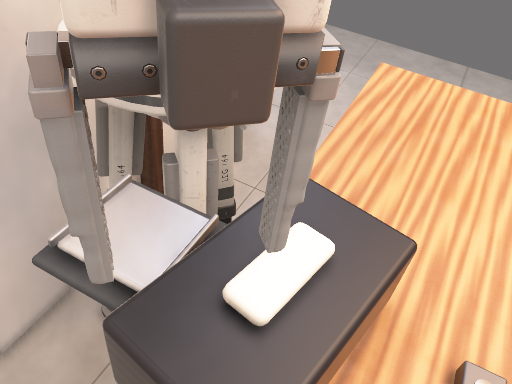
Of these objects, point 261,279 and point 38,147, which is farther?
point 38,147

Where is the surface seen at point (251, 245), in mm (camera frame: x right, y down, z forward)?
(-4, 48, 395)

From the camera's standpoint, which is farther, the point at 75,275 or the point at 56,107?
the point at 75,275

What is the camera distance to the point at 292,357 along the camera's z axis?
32.1cm

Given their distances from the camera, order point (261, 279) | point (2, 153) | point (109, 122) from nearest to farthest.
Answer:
point (261, 279) → point (109, 122) → point (2, 153)

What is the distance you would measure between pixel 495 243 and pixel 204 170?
42.3 cm

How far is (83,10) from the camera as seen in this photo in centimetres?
11.9

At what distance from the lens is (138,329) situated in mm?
323

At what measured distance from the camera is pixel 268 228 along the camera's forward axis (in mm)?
233

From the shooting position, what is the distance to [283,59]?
5.86 inches

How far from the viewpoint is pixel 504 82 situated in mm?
2679

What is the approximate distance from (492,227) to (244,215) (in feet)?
1.240

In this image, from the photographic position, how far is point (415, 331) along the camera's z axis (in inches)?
18.28

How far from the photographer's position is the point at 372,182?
0.640m

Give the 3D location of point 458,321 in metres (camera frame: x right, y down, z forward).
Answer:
(0.222, 0.142, 0.480)

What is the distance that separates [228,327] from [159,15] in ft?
0.862

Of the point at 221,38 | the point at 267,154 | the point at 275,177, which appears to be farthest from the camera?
the point at 267,154

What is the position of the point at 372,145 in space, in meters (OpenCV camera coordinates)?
(0.189, -0.075, 0.711)

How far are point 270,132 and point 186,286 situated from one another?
1.691 meters

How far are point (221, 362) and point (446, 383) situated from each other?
0.247 metres

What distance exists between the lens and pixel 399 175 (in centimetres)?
66.0

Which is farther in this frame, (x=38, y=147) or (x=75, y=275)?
(x=38, y=147)

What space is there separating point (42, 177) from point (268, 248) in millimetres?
929
